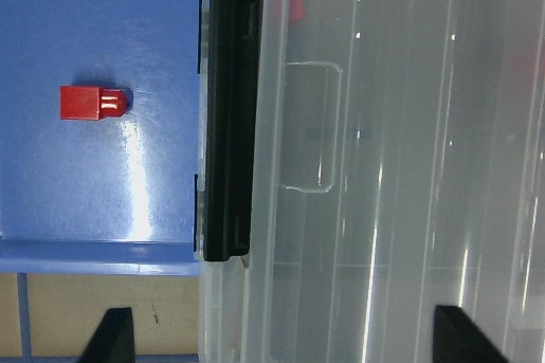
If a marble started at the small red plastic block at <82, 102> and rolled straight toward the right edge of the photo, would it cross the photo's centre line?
Yes.
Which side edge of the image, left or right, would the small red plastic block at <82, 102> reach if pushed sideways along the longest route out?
Right.
